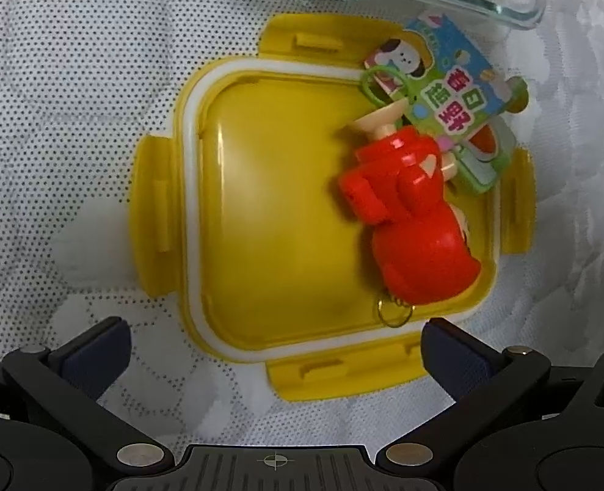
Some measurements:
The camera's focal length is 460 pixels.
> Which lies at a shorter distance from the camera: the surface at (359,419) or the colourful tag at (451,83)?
The colourful tag at (451,83).
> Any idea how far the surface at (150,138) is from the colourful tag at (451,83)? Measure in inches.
5.4 in.
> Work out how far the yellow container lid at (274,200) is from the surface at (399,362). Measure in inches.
4.3 in.
